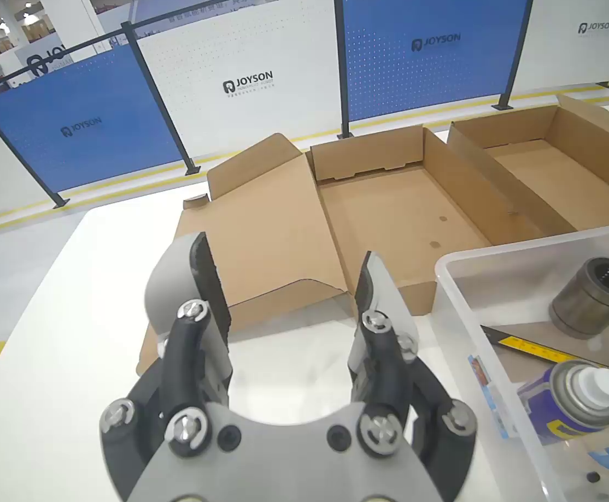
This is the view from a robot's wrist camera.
> Could you figure out which of the surface at (34, 396) and the surface at (472, 81) is farther away? Reply in plain English.
Of the surface at (34, 396) and the surface at (472, 81), the one sitting further away is the surface at (472, 81).
> What's the depth to the surface at (414, 54)? Reply in plain English.
The surface at (414, 54) sits 7 ft from the camera.
> Distance to the surface at (521, 20) exceeds distance to the surface at (305, 211) by how much? Reply in plain English.
The range offset of the surface at (521, 20) beyond the surface at (305, 211) is 5 ft.
> Estimate how far from the lens the surface at (229, 46) is. Reply in plain English.
From the lens, the surface at (229, 46) is about 6 ft away.
> What's the z-distance of the surface at (199, 38) from the camera? Reply in plain English.
The surface at (199, 38) lies at roughly 6 ft from the camera.
